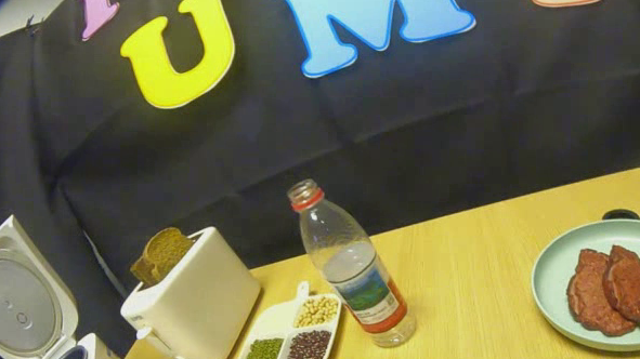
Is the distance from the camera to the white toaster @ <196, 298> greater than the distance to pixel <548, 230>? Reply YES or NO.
YES
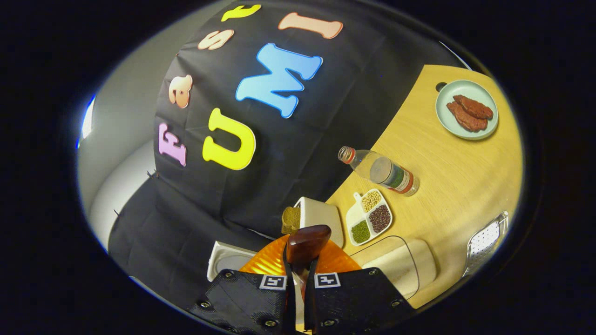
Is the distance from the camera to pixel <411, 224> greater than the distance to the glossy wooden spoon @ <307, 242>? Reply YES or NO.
YES
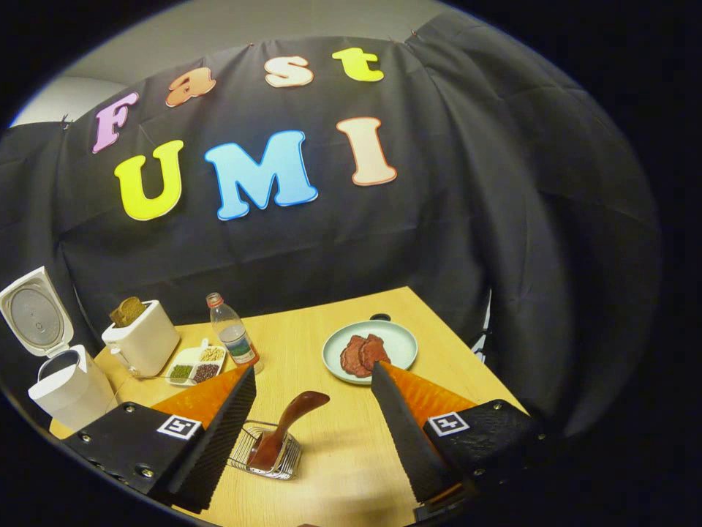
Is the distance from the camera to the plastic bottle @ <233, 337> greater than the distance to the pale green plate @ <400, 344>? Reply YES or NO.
NO
